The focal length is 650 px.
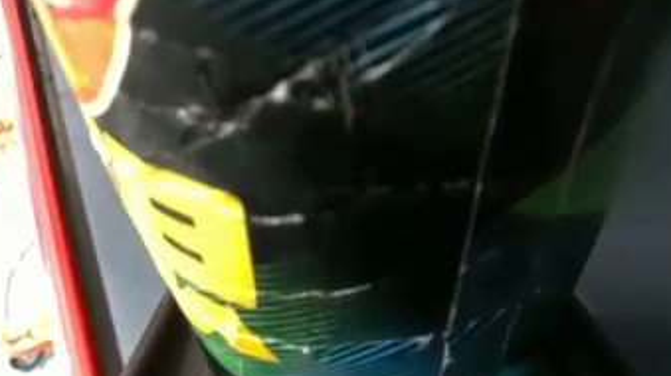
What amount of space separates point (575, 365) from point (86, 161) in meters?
0.206

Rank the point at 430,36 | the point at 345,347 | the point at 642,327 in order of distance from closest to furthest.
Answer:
the point at 430,36 → the point at 345,347 → the point at 642,327

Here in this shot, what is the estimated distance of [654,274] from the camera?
0.674ft

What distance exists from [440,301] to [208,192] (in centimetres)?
2.4

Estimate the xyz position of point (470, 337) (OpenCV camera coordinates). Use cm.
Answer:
(1.4, 1.6, 6.7)

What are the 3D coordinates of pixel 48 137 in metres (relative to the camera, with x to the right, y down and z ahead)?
(-0.115, -0.020, 0.259)

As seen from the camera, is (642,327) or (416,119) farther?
(642,327)

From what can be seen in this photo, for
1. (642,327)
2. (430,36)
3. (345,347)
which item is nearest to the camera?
(430,36)

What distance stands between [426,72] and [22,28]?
12.26 inches

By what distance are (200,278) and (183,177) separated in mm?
14

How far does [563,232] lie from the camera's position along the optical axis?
0.061m

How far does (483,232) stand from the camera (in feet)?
0.183

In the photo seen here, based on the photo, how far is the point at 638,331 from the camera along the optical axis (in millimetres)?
194

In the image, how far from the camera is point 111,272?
0.213 m

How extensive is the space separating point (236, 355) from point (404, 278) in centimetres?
2.3

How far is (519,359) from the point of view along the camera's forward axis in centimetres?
7.7

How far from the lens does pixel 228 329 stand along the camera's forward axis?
67 mm

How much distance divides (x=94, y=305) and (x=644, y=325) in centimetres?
17.1

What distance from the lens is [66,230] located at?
0.743 feet

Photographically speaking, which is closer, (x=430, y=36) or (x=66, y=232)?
(x=430, y=36)

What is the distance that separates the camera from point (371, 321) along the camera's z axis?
62 mm

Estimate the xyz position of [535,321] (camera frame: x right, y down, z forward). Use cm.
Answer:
(2.2, 1.5, 7.2)
